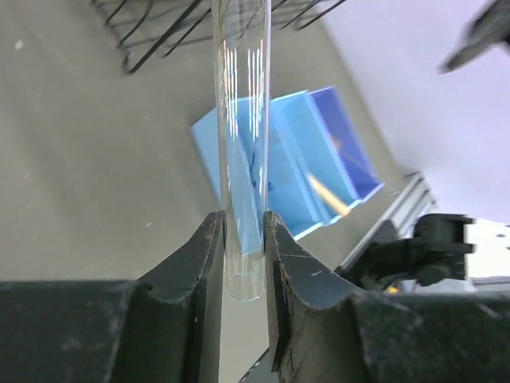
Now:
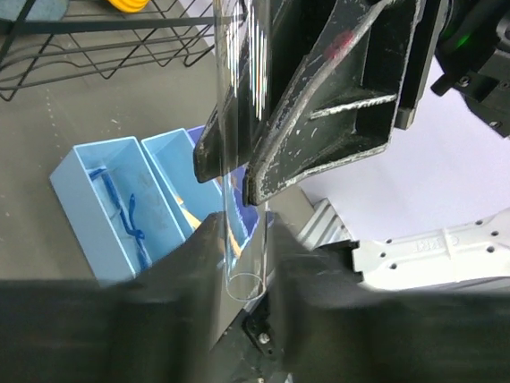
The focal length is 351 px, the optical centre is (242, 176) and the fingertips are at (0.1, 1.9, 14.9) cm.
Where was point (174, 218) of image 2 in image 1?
[296, 174]
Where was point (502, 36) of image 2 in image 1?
out of view
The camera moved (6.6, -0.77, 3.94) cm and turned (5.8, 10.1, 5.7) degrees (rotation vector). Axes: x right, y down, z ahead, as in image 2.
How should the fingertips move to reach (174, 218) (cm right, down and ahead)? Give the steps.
Same point in image 1: (296, 174)
Lens distortion: small
Corrected for the turn = (296, 174) rotated by (-5.8, -10.1, -5.7) degrees = (235, 207)
Shift in x = 235 - 174 = 61 px
Pixels from centre = 235 - 242 = -7 px
Depth = (focal length * move right - pixels from centre * move ahead) / shift = (351 * 6.6 - (-7) * 3.94) / 61 = (2316.6 - (-27.58)) / 61 = 2344.18 / 61 = 38.4 cm
Right of the camera = (x - centre x) * depth / focal length = (174 - 242) * 38.4 / 351 = -7.4 cm
Down from the camera = (y - centre y) * depth / focal length = (218 - 176) * 38.4 / 351 = 4.6 cm
From the fingertips = (right, down, depth) - fingertips = (-7.4, 4.6, 38.4) - (0.1, 1.9, 14.9) = (-7.5, 2.7, 23.5) cm
Between the fingers? no
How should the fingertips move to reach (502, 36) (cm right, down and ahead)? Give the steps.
Same point in image 1: out of view, so can't triangulate
Estimated depth ~ 19.3 cm
Right of the camera ~ 14.5 cm
Down from the camera ~ -7.9 cm
From the fingertips = (right, down, depth) - fingertips = (14.5, -7.9, 19.3) - (0.1, 1.9, 14.9) = (14.4, -9.8, 4.4) cm
Between the fingers? no
